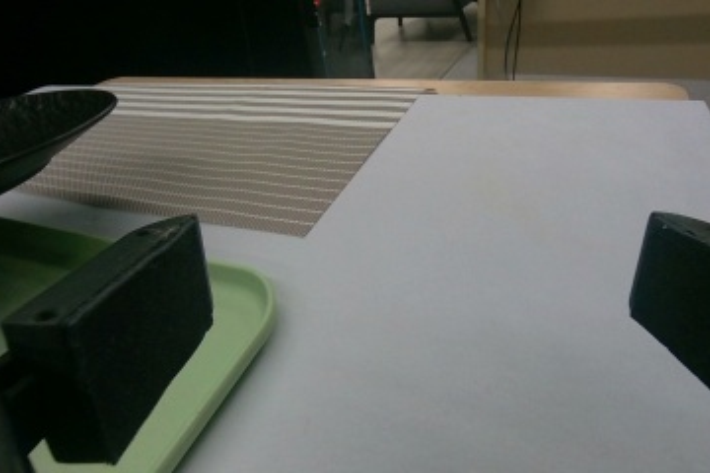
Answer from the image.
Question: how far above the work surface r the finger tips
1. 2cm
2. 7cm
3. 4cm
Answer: 2

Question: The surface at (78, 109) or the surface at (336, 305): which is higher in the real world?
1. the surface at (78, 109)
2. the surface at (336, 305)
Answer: 1

